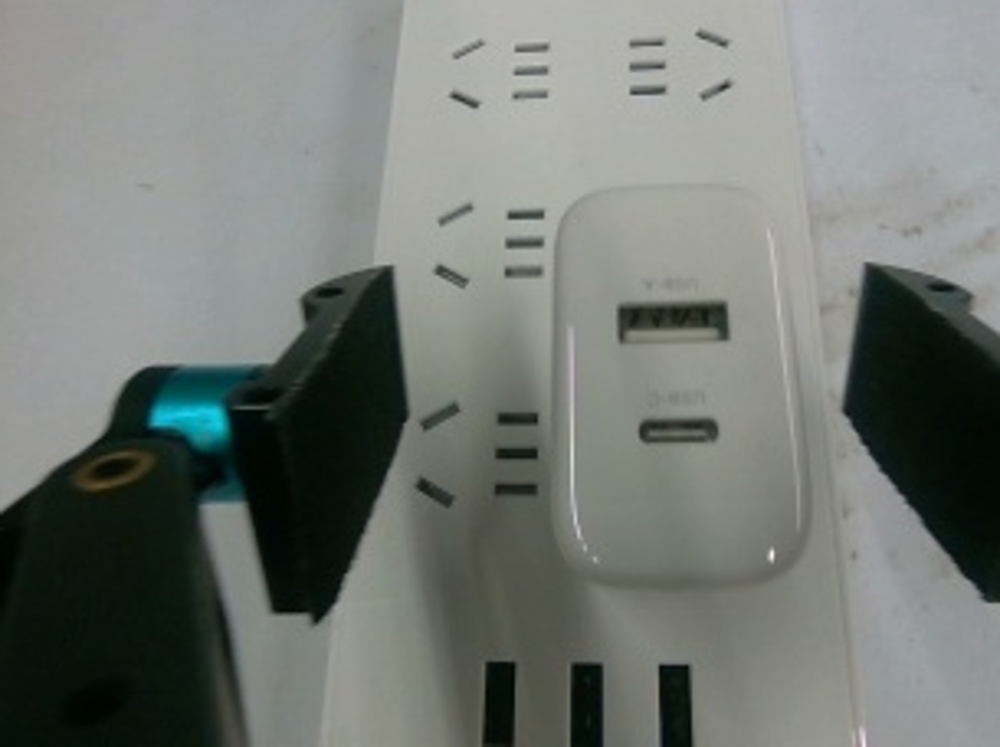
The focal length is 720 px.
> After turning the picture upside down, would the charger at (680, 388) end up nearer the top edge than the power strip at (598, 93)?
yes
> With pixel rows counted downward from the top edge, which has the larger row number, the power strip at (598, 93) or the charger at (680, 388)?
the charger
